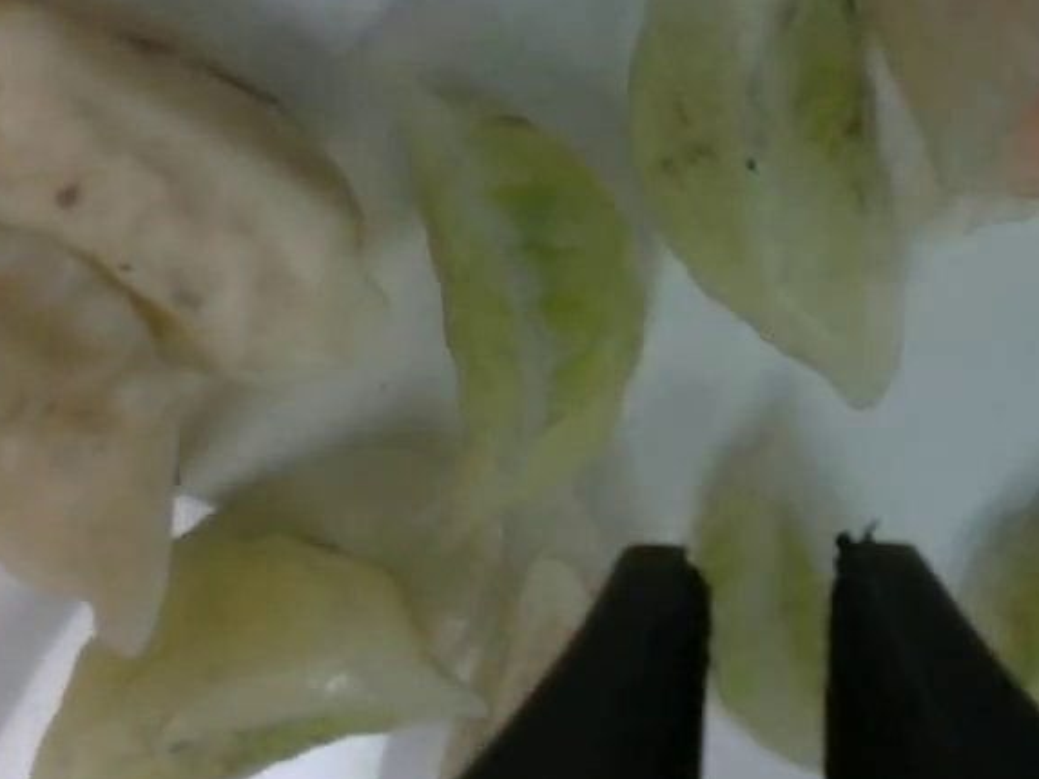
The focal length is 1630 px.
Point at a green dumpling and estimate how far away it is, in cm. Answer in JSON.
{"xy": [758, 638], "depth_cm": 19.8}
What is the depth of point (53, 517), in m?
0.167
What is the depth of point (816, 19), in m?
0.176
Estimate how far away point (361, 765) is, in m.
0.194
